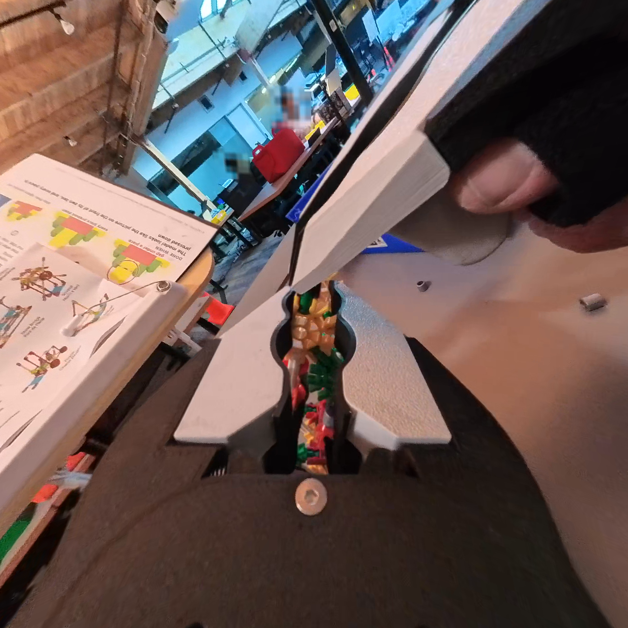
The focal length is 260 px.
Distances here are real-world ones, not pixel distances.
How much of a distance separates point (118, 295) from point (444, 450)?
11.12 inches

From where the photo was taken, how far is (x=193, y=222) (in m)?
0.29

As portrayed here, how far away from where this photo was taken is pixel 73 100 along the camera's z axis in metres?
4.38

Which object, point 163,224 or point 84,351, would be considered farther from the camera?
point 163,224

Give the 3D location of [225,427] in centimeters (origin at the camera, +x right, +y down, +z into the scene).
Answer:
(-2.2, 2.8, 6.5)

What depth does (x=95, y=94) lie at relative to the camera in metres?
4.61

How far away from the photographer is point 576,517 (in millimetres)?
124

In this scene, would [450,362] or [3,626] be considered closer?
[450,362]

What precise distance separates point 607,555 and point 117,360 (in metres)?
0.31

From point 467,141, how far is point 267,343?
0.256 feet

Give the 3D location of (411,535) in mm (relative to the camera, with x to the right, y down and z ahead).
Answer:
(16, 37, 44)

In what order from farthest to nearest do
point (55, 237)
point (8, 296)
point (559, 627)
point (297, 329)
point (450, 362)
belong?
point (55, 237) > point (8, 296) > point (450, 362) > point (297, 329) > point (559, 627)

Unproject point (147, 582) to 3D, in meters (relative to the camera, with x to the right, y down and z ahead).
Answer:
(-0.025, 0.040, 0.040)

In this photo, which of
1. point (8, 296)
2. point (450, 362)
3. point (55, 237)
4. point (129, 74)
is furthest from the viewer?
point (129, 74)

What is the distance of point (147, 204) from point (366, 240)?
1.038 ft

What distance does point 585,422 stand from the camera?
0.467 ft

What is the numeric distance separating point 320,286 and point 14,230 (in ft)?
1.21

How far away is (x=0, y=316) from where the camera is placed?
22.9 cm

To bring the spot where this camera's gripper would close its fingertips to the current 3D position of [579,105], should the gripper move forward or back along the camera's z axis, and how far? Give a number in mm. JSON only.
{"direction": "back", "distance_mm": 98}

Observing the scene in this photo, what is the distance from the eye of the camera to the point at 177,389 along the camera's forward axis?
0.248 feet

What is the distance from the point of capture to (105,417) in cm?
109.0

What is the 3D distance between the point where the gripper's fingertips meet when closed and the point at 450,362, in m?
0.14

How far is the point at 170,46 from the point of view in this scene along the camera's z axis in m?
4.09

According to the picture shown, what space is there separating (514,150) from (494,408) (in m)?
0.17

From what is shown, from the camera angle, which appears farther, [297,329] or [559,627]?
[297,329]

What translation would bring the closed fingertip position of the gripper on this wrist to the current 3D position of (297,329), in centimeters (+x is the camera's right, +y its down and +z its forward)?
(-0.8, 2.2, -3.0)

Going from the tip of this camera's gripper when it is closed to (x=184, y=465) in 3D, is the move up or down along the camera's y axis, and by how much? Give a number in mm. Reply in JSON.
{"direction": "down", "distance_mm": 49}
